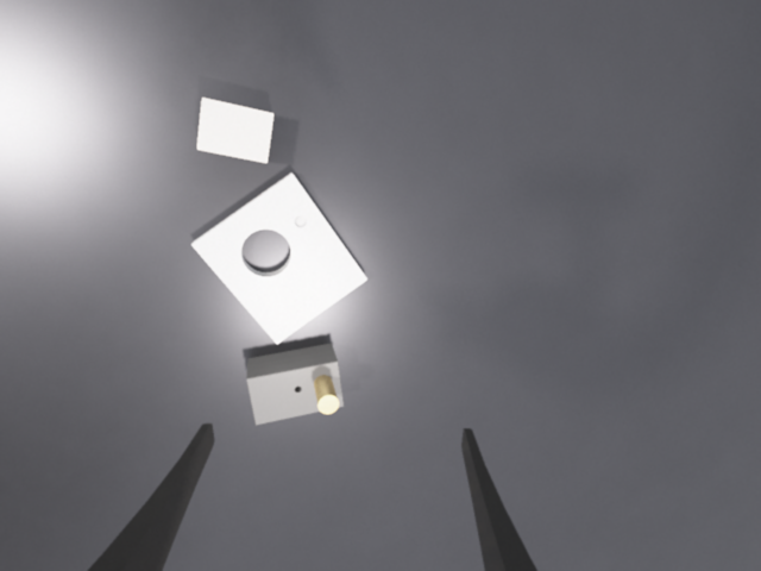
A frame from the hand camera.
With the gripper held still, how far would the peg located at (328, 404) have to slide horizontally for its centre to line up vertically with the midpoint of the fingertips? 8.7 cm
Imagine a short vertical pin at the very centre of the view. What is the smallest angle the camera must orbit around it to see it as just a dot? 21 deg
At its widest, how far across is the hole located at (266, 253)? 3.4 cm
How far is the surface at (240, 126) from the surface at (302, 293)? 11.8 cm
